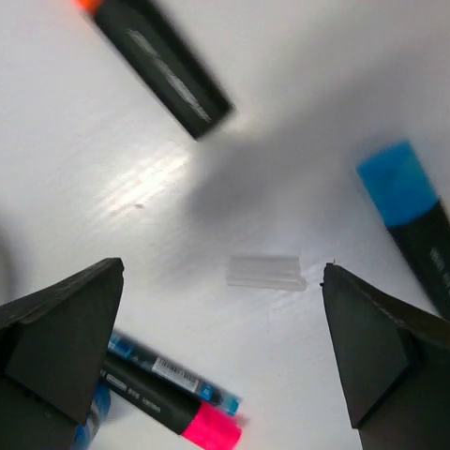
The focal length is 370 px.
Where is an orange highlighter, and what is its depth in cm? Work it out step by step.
Pixel: (136, 27)
Edges: (137, 70), (179, 35)
Apparent span = sqrt((179 - 137)^2 + (70 - 35)^2) = 55 px
Real span: about 2.4 cm
Distance from the camera = focal length * real span / apparent span = 370 * 2.4 / 55 = 16.1 cm
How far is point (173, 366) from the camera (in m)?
0.227
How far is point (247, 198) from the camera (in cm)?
19.0
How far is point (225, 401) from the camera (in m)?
0.228
